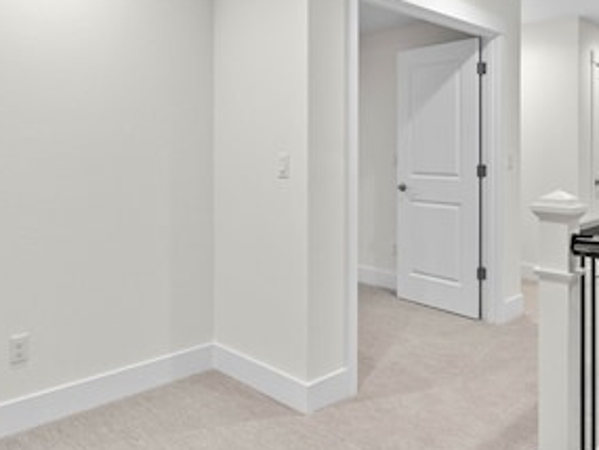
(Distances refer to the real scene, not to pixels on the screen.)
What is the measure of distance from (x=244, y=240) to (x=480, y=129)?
2.00m

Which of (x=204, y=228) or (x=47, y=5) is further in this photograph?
(x=204, y=228)

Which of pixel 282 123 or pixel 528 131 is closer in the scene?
pixel 282 123

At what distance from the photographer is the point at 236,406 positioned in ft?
9.58

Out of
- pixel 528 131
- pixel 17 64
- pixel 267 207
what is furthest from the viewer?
pixel 528 131

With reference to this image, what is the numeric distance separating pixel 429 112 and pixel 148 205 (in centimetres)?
240

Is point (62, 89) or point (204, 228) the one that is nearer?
point (62, 89)

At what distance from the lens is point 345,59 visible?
9.38 feet

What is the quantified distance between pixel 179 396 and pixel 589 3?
440cm

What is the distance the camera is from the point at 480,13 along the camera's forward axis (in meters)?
3.71

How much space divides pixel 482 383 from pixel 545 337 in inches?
56.5

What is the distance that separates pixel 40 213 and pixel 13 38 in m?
0.81

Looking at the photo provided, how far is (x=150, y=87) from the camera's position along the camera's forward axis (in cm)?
295

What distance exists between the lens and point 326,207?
2.88 m

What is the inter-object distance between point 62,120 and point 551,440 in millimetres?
2396

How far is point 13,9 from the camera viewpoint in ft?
8.07

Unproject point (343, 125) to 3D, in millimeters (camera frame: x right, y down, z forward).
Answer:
(231, -535, 2897)

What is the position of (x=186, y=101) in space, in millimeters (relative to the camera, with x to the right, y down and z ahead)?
(-638, -705, 3108)

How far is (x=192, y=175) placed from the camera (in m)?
3.19

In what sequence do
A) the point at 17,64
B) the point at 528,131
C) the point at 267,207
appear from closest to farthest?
the point at 17,64
the point at 267,207
the point at 528,131

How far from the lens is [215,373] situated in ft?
10.9

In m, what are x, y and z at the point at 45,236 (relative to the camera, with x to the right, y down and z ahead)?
(-1.20, 0.04, 2.70)

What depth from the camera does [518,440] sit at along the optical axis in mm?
2599
